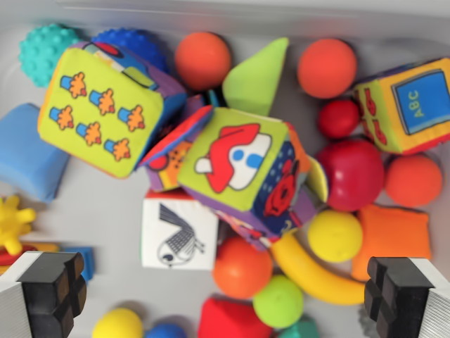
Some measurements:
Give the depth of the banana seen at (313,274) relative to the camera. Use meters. ~0.425 meters
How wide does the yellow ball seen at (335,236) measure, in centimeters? ~6.0 centimeters
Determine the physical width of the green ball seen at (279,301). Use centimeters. ~5.7 centimeters
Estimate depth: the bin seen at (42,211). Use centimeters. ~44.3 centimeters
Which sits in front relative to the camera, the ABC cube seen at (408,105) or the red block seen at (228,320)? The ABC cube
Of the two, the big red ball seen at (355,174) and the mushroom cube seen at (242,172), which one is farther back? The big red ball
